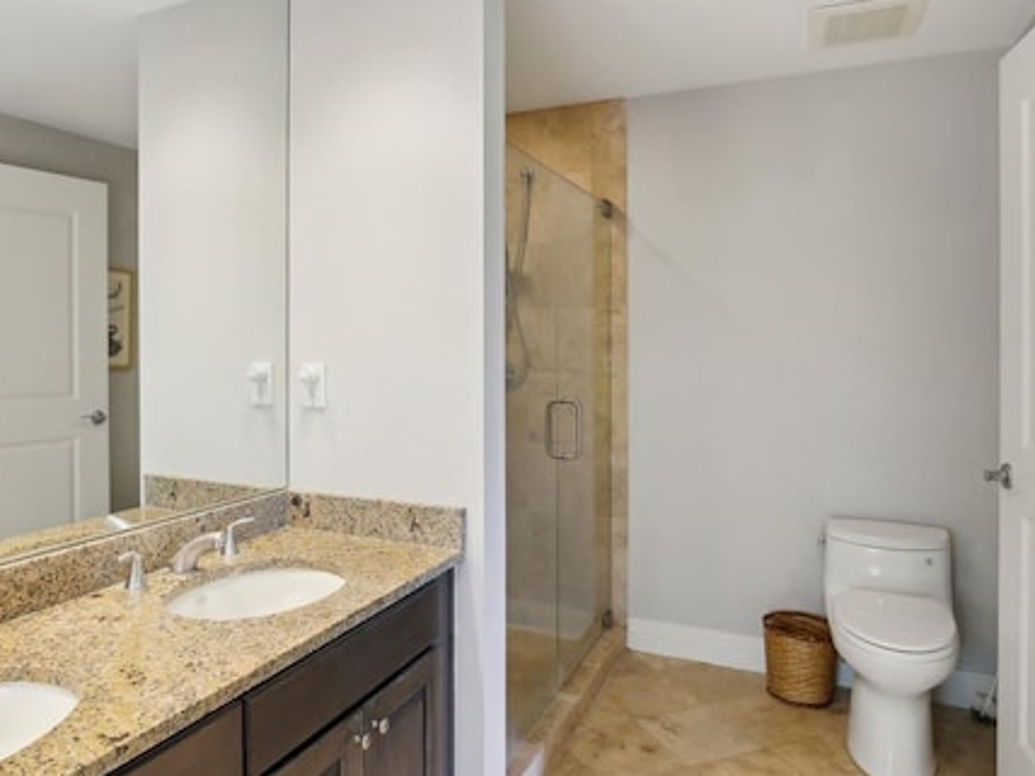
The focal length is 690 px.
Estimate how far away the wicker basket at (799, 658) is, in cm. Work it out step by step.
Endpoints: (798, 610), (798, 706)
Real span ≈ 36.0 cm
Span in the image = 706 − 610 = 96 px
Distance = focal length × real span ÷ span in the image = 690 × 36.0 ÷ 96 = 258.8 cm
